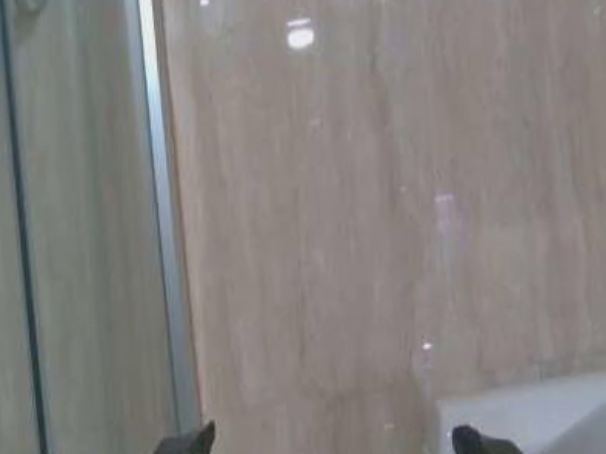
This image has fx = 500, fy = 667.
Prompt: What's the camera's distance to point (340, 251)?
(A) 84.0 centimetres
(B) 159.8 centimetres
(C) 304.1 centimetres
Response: (A)

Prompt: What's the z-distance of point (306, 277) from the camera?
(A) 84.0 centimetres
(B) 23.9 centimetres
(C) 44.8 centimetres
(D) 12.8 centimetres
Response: (A)

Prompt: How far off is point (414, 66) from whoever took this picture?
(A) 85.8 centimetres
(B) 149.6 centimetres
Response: (A)

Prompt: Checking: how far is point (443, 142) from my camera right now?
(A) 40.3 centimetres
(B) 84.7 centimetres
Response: (B)

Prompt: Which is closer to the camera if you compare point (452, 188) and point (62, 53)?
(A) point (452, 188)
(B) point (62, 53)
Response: (B)

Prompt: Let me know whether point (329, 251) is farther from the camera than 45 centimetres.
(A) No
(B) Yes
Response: (B)

